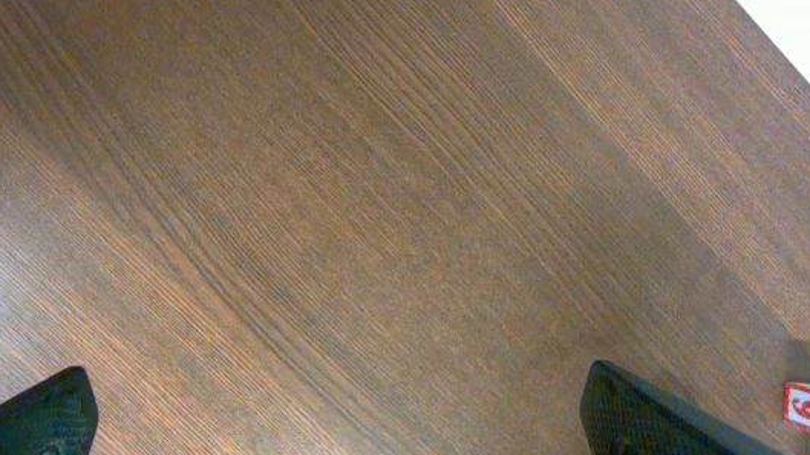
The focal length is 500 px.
TCP to the red-marked block at (806, 397) along tool axis	186 mm
the red-marked block at (806, 397) lateral side vs the fingertips	right
required vertical end effector shift to the red-marked block at (806, 397), wrist frame	down: 196 mm
